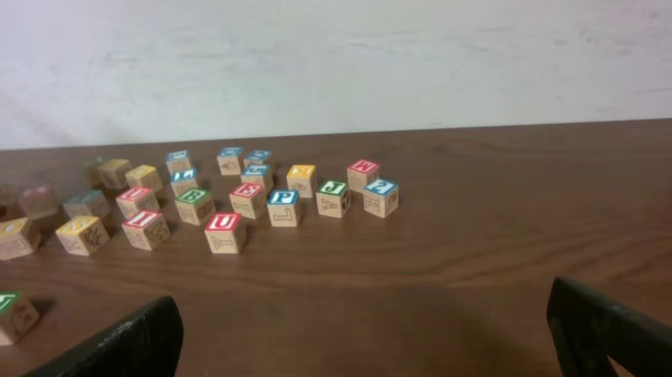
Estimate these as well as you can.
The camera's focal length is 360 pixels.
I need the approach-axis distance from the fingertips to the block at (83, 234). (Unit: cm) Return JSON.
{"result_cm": 24.7}
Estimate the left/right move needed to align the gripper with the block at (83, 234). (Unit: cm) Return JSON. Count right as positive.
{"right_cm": -28.4}
